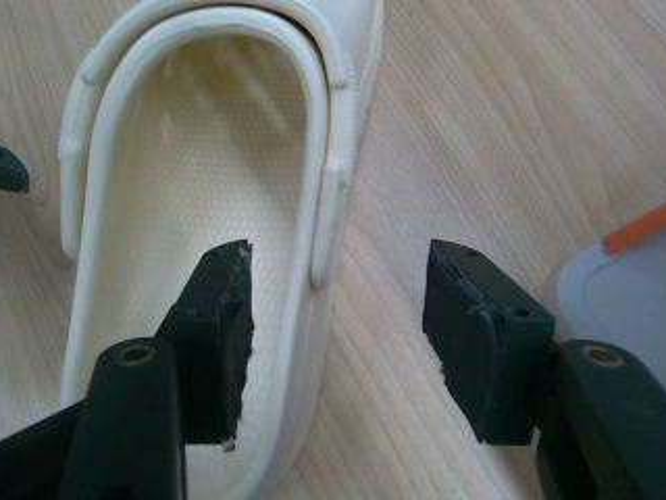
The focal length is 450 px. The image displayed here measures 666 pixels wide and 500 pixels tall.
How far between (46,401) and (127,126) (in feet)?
0.428

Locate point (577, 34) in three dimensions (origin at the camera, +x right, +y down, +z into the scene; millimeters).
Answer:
(119, -105, 228)

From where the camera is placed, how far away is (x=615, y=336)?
181mm

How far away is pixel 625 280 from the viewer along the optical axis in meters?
0.186

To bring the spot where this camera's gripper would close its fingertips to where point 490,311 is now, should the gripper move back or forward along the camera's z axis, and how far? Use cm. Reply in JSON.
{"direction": "back", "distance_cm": 3.5}

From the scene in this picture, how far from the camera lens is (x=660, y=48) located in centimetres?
22.4

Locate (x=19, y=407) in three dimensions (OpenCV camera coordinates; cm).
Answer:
(-13.5, 6.8, 18.5)

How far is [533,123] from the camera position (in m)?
0.215

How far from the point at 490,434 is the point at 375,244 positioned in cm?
12.8

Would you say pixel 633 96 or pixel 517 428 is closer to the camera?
pixel 517 428

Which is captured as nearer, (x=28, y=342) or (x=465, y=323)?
(x=465, y=323)

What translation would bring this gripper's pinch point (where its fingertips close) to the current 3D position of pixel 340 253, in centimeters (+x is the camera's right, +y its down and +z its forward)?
(0.2, -0.5, 8.8)

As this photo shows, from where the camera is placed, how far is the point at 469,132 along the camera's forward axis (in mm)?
215

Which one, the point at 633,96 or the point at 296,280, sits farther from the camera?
the point at 633,96

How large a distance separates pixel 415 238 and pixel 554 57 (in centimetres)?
11.5

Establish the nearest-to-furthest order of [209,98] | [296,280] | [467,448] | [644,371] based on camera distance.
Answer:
[644,371], [296,280], [467,448], [209,98]

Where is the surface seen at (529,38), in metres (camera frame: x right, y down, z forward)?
(0.096, -0.104, 0.228)

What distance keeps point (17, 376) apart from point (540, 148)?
255mm

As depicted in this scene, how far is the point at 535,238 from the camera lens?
0.201 m

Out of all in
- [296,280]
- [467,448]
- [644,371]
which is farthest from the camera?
[467,448]

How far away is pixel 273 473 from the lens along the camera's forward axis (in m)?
0.138

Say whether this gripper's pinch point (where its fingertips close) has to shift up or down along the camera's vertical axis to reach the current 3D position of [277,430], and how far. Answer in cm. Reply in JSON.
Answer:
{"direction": "down", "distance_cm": 4.6}

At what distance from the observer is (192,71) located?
0.202 m

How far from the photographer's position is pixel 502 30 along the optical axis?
229mm

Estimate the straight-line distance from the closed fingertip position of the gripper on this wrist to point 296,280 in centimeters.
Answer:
2.6

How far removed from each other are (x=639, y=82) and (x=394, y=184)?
0.125 meters

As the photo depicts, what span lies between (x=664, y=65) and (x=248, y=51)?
0.195m
